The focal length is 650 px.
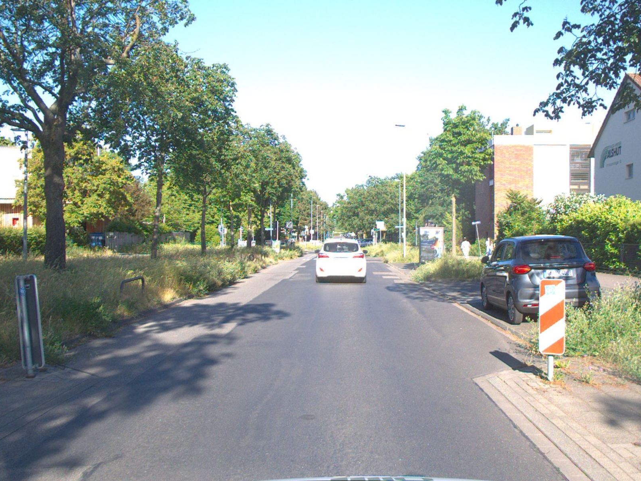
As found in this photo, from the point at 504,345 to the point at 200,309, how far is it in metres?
7.52

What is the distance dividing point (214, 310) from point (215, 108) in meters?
11.0

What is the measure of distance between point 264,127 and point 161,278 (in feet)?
116

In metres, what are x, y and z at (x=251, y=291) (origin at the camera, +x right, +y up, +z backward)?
(-2.10, -1.47, -19.77)

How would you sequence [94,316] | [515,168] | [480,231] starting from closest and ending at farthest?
[94,316]
[515,168]
[480,231]

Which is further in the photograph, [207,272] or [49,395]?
[207,272]

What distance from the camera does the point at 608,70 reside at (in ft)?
34.0

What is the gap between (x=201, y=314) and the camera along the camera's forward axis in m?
13.8

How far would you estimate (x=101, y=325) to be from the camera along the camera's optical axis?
35.4 feet

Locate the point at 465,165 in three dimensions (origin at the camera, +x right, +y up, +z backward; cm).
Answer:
(540, 266, -2391)

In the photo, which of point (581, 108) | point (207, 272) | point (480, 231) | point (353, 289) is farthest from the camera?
point (480, 231)

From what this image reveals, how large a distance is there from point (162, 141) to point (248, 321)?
40.1 ft

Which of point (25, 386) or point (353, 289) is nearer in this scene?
point (25, 386)

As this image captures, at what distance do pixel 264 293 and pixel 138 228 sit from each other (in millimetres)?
35141

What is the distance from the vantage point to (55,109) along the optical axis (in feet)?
55.4

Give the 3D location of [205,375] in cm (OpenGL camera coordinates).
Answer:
(-130, -146, -739)

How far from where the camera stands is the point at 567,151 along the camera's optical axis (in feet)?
188

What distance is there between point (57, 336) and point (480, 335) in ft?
20.9

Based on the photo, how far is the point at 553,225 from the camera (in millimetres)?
29827

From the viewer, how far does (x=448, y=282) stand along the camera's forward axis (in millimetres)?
22376

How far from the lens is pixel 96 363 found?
8521 mm

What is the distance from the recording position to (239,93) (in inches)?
972
